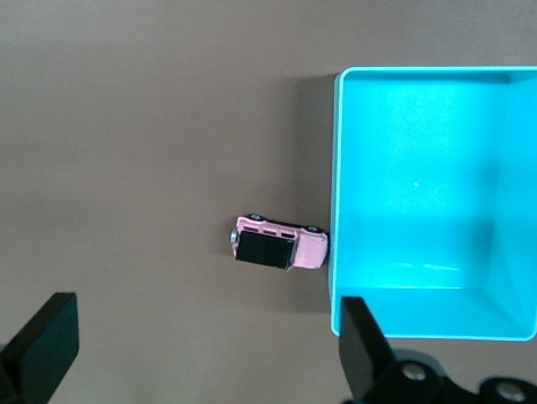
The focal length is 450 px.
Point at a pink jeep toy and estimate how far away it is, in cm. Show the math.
Position in the image: (261, 240)
Endpoints: (274, 266), (283, 222)
Size in pixels = sqrt((283 - 274)**2 + (266 - 222)**2) = 45 px
Actual size ~ 5.4 cm
Distance = focal length * actual size / size in pixels = 450 * 5.4 / 45 = 54.0 cm
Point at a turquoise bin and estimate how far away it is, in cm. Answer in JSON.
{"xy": [445, 157], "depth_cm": 54.9}
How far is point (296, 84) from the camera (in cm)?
54.1
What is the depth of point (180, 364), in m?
0.622
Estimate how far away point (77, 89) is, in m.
0.558
